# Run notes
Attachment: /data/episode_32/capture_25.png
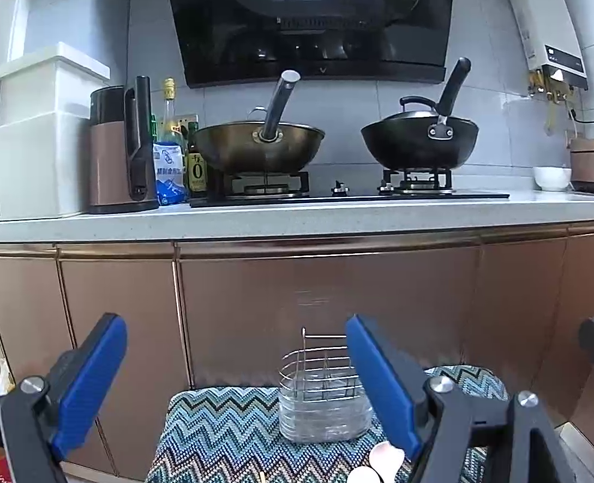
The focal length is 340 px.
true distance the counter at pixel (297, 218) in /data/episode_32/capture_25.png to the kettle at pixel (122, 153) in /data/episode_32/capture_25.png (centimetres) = 35.4
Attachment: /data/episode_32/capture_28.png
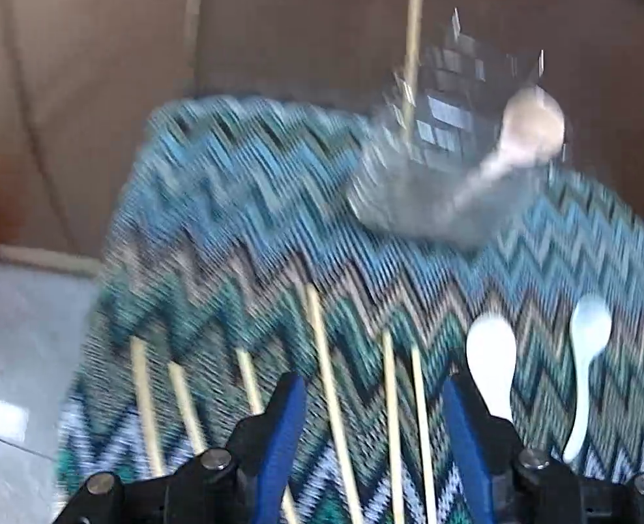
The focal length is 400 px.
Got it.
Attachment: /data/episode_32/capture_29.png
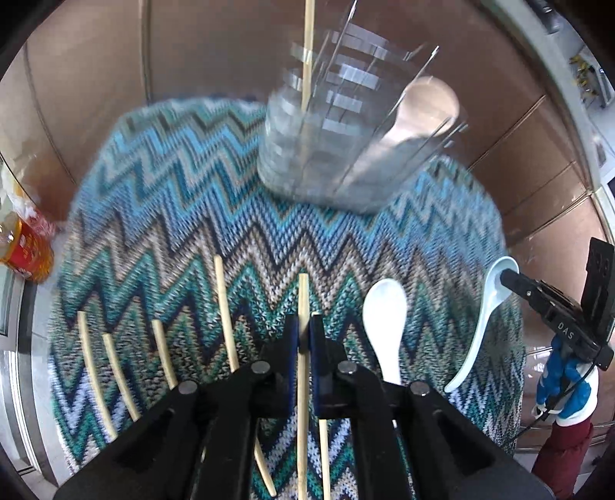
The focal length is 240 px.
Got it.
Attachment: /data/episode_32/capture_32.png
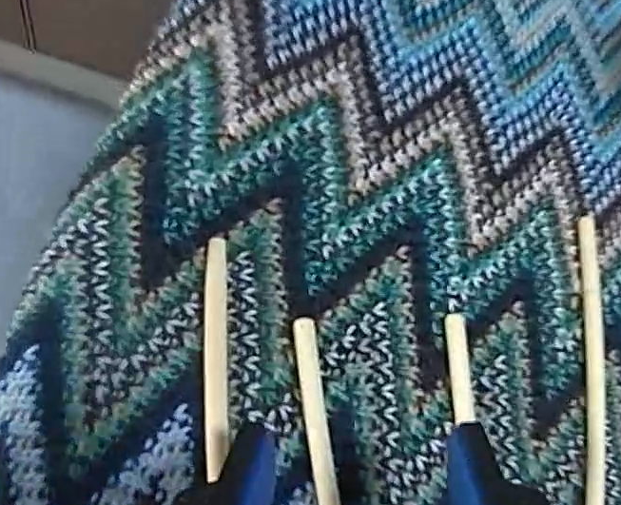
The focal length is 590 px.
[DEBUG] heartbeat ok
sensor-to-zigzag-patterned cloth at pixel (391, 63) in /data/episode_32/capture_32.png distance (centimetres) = 19.1
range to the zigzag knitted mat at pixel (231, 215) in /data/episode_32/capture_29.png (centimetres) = 18.8
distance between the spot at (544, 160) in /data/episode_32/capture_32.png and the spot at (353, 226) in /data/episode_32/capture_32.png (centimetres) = 8.1
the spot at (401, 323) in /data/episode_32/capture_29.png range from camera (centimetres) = 18.5
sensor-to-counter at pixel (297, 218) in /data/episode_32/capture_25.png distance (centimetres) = 54.2
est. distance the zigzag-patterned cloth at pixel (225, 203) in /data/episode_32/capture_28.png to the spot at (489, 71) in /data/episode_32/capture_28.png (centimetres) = 28.7
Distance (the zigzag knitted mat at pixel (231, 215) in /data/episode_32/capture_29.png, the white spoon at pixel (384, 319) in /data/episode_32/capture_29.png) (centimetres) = 15.3
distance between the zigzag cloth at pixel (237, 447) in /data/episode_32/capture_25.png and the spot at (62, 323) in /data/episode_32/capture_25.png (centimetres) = 44.7
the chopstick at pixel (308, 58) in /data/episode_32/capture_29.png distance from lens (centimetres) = 11.0
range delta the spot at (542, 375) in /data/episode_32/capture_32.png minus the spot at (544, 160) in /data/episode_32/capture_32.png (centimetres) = -2.8
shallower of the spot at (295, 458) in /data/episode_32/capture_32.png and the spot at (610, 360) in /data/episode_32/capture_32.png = spot at (295, 458) in /data/episode_32/capture_32.png
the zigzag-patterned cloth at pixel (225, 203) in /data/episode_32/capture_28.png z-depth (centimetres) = 31.7
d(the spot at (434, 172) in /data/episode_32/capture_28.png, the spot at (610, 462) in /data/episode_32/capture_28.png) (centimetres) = 28.5
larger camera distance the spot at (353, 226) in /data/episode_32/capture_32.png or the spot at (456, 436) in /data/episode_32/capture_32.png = spot at (353, 226) in /data/episode_32/capture_32.png
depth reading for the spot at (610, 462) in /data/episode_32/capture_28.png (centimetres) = 24.1
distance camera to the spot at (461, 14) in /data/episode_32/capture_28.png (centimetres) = 30.9
